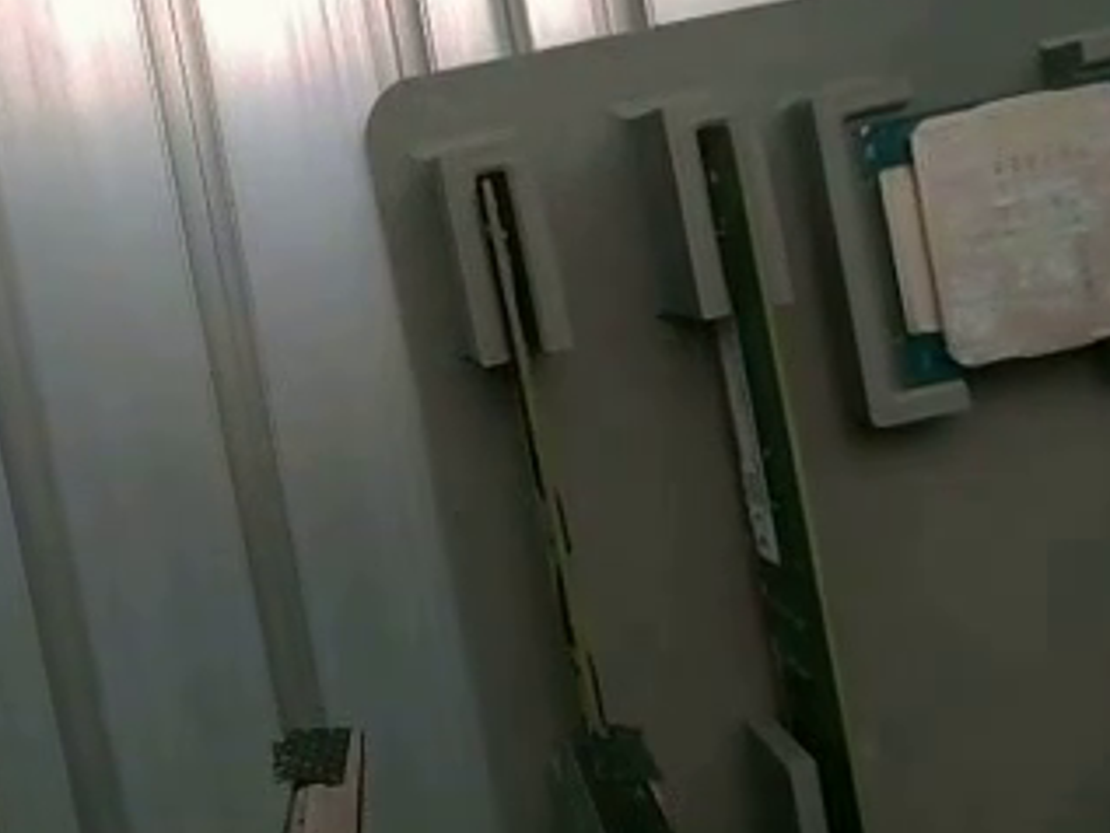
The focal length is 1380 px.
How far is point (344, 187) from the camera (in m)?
0.246
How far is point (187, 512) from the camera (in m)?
0.248
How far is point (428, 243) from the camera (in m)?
0.243
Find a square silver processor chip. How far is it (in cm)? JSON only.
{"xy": [1031, 225], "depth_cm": 23.1}
